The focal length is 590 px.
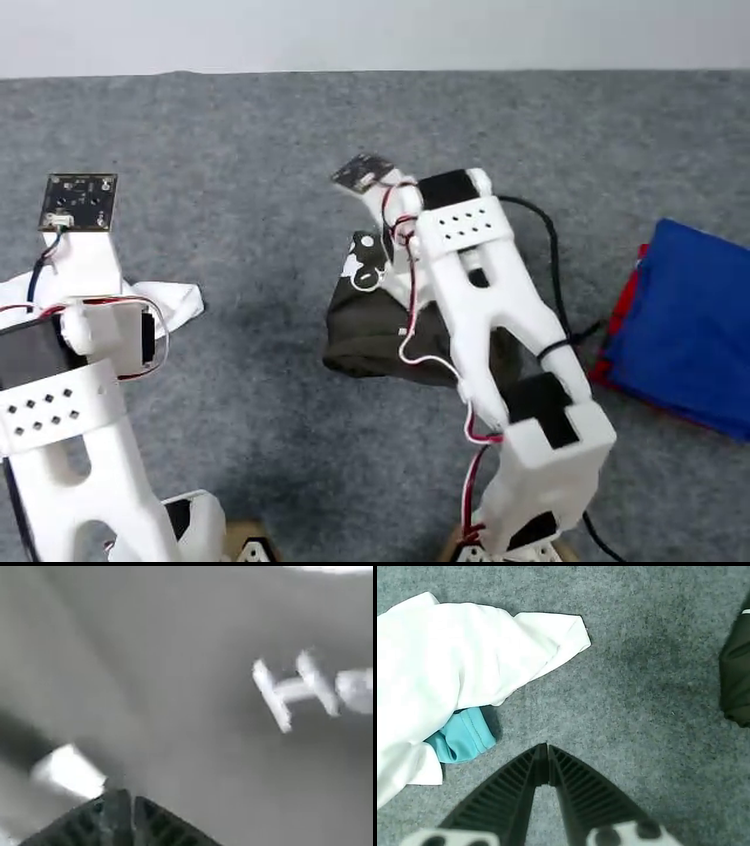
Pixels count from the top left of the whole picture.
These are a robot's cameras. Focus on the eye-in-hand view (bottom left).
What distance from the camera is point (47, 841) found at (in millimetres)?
111

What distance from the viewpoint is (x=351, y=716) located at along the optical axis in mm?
178

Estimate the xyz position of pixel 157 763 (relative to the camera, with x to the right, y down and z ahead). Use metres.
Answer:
(-0.009, 0.017, 0.180)

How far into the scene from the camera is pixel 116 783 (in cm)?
17.6

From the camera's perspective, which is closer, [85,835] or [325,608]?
[85,835]

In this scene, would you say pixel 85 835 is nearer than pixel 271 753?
Yes

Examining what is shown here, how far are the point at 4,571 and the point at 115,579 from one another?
0.029 m

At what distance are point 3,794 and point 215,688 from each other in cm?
6.7

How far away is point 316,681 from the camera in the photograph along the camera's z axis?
0.174 metres

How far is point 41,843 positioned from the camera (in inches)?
4.31

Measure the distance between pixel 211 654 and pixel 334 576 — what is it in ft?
0.130

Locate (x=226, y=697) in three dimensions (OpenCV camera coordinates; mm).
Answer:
(12, -3, 175)

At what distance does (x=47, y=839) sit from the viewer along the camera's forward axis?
11.1cm

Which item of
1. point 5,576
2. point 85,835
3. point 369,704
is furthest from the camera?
point 369,704

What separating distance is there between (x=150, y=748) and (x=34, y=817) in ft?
0.130

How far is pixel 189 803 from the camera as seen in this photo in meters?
0.185

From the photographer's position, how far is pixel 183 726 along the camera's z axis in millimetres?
178

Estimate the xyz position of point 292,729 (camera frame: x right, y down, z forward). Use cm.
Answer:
(3.2, 0.7, 17.9)

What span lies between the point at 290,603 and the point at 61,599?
2.49 inches

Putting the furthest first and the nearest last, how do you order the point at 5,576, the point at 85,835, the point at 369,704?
the point at 369,704 > the point at 5,576 > the point at 85,835

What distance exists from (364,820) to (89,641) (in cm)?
10.2

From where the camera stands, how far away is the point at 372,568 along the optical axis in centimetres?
16.3
